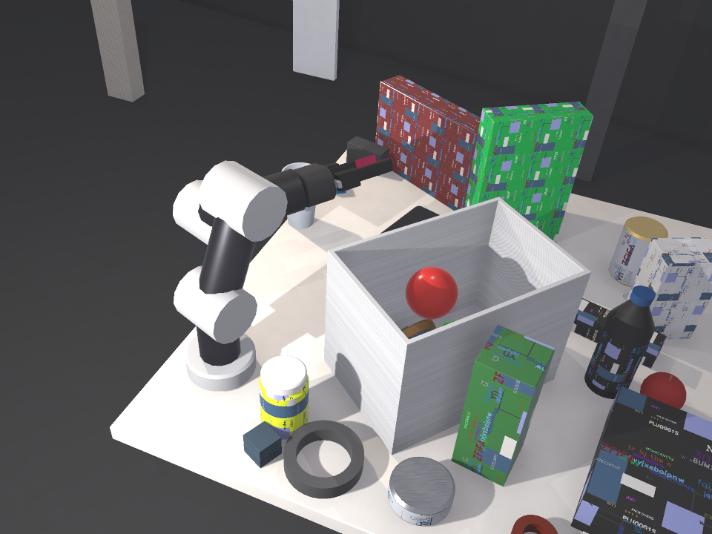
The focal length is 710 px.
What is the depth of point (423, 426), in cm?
97.9
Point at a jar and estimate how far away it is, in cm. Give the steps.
Pixel: (284, 394)
Edges: (284, 355), (284, 438)
Size in the image = 438 − 355 = 83 px
True size ≈ 11.8 cm
Distance from the camera = focal length × true size / size in the image = 710 × 11.8 / 83 = 100.9 cm
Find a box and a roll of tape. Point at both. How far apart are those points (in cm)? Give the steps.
Box: at (677, 282), depth ≈ 110.0 cm
Roll of tape: at (320, 483), depth ≈ 91.2 cm
Difference across the image ≈ 60.3 cm
Depth difference = 110.0 − 91.2 = 18.8 cm
Distance = √(difference across the image² + depth difference²) = √(60.3² + 18.8²) = 63.2 cm
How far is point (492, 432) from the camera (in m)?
0.901
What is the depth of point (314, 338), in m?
1.144
